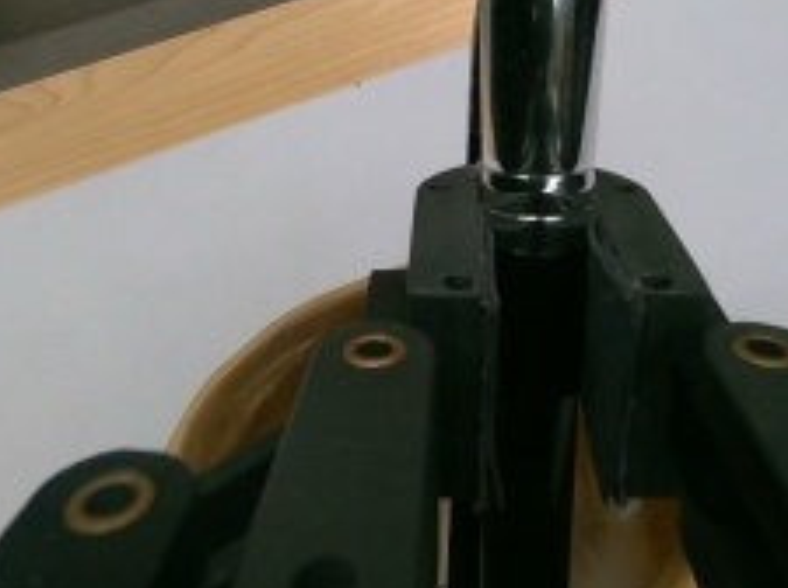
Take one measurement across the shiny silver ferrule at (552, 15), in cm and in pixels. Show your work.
Real size ≈ 1.5 cm
Endpoints: (478, 14), (604, 17)
Size in pixels = √((604 - 478)² + (17 - 14)²) = 126 px
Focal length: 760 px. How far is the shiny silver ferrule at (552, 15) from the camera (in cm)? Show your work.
Depth = focal length · real size / size in pixels = 760 · 1.5 / 126 = 9.0 cm
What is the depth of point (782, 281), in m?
0.211
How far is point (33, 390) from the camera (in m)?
0.198
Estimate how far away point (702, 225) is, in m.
0.226
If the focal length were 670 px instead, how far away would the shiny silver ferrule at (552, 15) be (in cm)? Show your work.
Depth = focal length · real size / size in pixels = 670 · 1.5 / 126 = 8.0 cm
